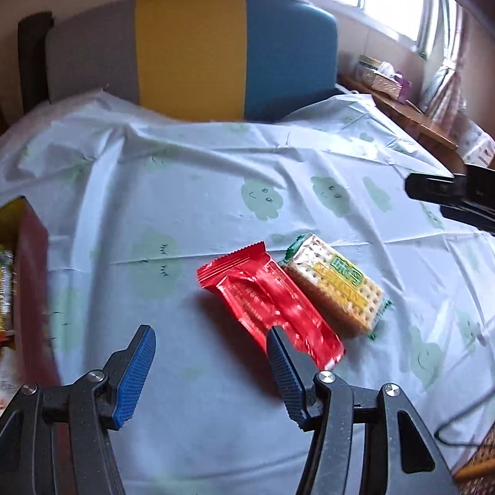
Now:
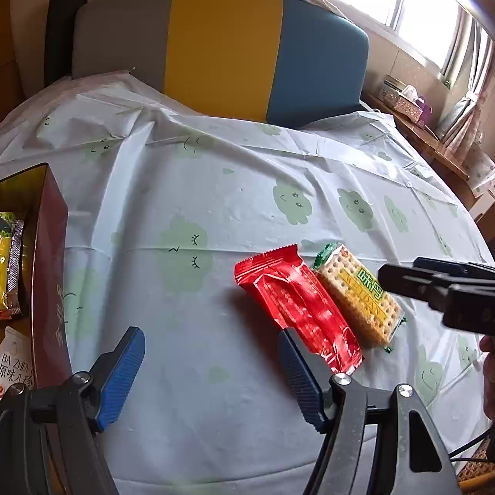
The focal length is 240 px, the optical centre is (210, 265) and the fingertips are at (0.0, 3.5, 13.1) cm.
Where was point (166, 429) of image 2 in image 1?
[147, 428]
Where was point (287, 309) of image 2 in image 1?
[253, 308]
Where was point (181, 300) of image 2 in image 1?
[153, 307]
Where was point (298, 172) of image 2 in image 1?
[267, 166]
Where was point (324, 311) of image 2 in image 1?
[294, 306]
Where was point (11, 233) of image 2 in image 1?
[1, 263]
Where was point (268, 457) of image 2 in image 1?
[248, 454]
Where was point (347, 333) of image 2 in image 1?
[322, 326]
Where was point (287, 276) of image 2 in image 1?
[253, 275]
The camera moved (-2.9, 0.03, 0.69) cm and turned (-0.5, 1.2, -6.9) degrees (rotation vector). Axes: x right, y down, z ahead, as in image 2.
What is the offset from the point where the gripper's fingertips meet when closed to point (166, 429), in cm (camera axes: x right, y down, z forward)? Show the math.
Same point in image 1: (147, 428)
Lens distortion: too large to triangulate
Estimated depth: about 11.8 cm
Right of the camera: about -2.6 cm
Down from the camera: about 9.8 cm
Offset = (right, down, depth) - fingertips = (-2.6, 9.8, 11.8) - (0.0, 3.5, 13.1) = (-2.6, 6.3, -1.3) cm
Between the fingers? no
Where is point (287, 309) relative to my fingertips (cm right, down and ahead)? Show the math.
Same point in image 1: (253, 308)
Lens distortion: too large to triangulate
Estimated depth: about 15.5 cm
Right of the camera: about 5.3 cm
Down from the camera: about 3.0 cm
Offset = (right, down, depth) - fingertips = (5.3, 3.0, 15.5) - (0.0, 3.5, 13.1) = (5.3, -0.5, 2.4) cm
Between the fingers? no
